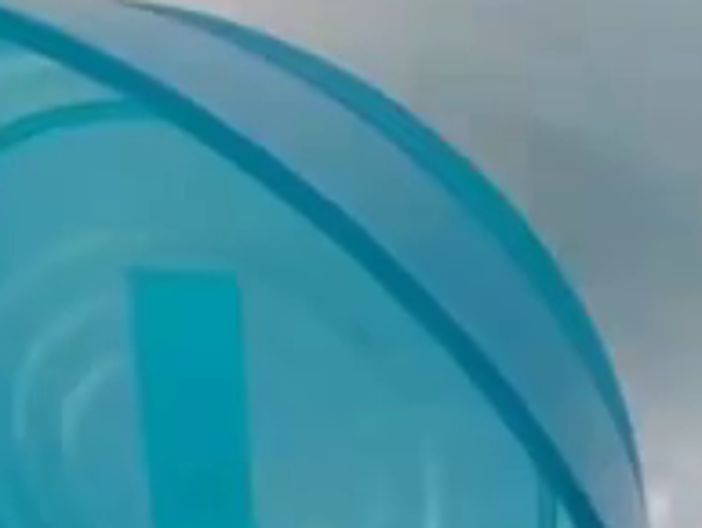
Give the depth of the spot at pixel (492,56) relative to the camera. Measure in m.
0.16 m, roughly.
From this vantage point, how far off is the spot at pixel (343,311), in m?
Roughly 0.12 m from the viewpoint.
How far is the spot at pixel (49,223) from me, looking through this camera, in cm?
The camera is 13 cm from the spot at pixel (49,223).
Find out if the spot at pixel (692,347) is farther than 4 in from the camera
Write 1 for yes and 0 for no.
1
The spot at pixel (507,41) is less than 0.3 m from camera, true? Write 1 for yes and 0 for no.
1
